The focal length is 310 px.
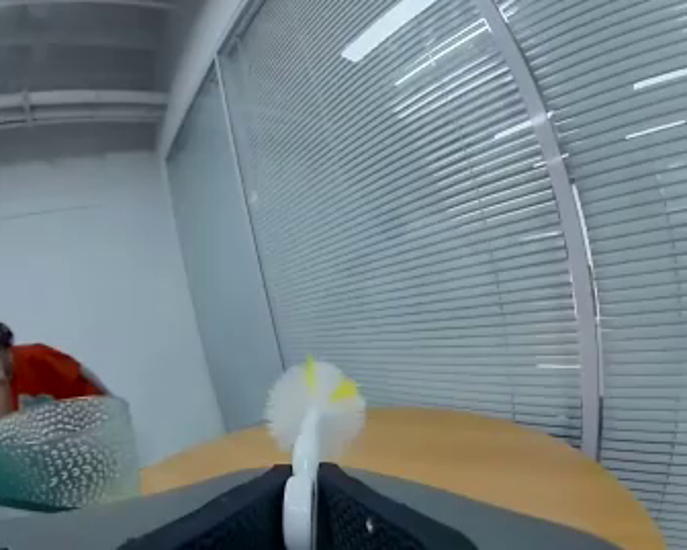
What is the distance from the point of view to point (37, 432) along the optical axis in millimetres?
104

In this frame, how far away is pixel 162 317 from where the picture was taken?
1861 mm

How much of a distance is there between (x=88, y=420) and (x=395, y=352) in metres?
0.748

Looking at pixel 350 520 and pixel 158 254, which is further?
pixel 158 254

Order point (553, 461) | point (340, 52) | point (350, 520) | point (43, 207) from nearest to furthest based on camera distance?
point (350, 520), point (553, 461), point (340, 52), point (43, 207)

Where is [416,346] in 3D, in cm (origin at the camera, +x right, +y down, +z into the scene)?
(18.5, 17.7, 76.1)

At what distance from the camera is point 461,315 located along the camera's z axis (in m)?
0.671

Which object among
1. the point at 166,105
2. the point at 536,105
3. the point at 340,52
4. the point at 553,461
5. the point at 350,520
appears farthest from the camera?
the point at 166,105

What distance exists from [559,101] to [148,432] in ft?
7.993

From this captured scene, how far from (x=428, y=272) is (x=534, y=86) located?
437mm

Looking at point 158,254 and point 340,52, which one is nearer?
point 340,52

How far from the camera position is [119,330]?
1.666m

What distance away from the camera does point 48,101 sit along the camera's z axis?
4.357 feet

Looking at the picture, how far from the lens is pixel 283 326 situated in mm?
1165

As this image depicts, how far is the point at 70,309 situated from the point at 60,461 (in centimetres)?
207.8

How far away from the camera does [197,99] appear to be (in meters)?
1.490

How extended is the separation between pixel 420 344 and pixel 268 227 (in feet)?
2.334

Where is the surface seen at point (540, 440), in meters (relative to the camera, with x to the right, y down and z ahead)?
(0.368, 0.287, 0.473)

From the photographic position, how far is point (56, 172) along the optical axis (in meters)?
1.572

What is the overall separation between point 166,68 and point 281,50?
147.2cm

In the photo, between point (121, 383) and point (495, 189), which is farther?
point (121, 383)

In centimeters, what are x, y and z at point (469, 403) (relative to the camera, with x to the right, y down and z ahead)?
(30.0, 29.3, 66.8)

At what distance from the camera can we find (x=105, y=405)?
0.453ft
